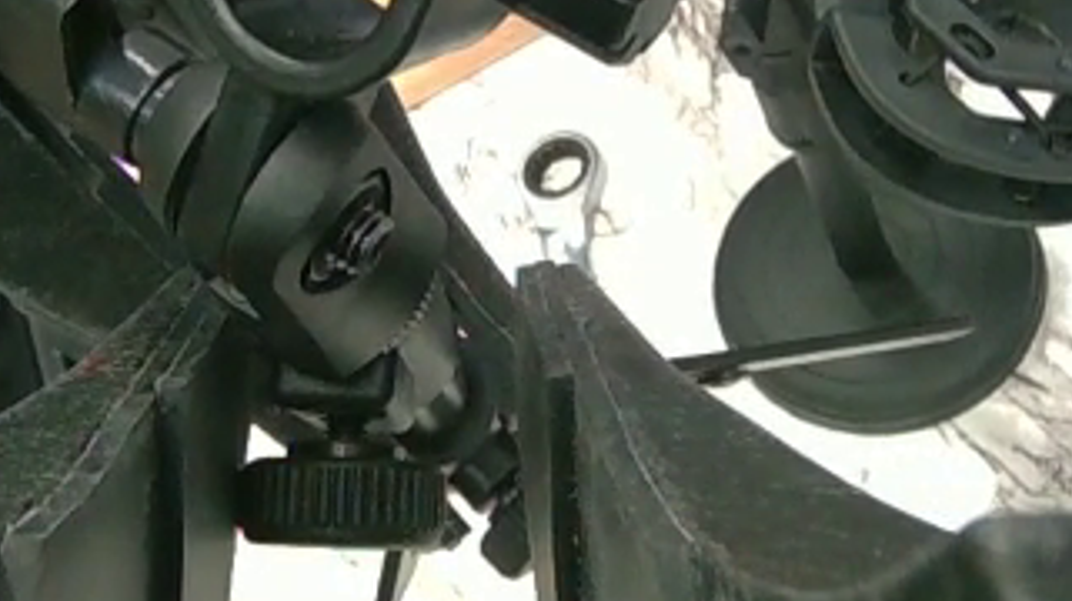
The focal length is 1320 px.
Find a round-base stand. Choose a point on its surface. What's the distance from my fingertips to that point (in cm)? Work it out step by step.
Where the fingertips would meet: at (386, 291), depth ~ 14.9 cm
Round-base stand: at (783, 292), depth ~ 45.6 cm
Ahead = object depth - fingertip depth = 45.6 - 14.9 = 30.7 cm
Right of the fingertips ~ 12.6 cm
Down from the fingertips ~ 4.1 cm
Distance = sqrt(ahead**2 + right**2 + down**2) = sqrt(30.7**2 + 12.6**2 + 4.1**2) = 33.4 cm
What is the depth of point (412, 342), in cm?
14.0
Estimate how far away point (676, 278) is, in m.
0.493
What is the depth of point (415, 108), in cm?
59.7
